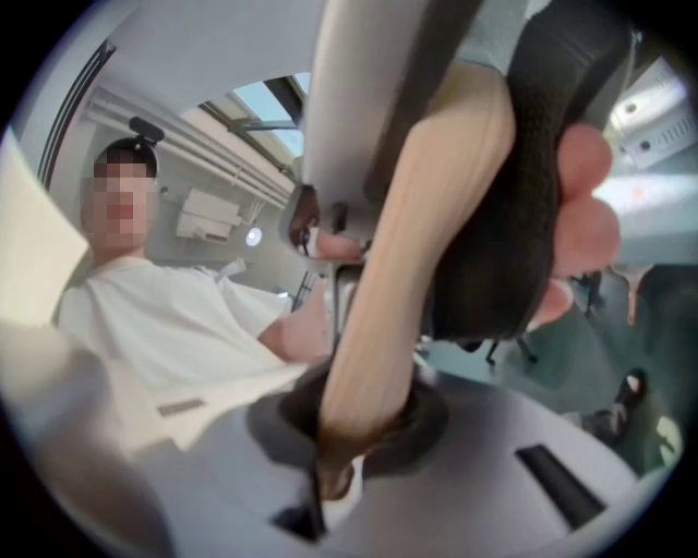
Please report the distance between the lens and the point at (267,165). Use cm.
330.9 cm
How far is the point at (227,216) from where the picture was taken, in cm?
358.4 cm
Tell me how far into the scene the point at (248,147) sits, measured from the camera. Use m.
2.587 m
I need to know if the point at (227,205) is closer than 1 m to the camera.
no
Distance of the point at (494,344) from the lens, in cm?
91.2 cm
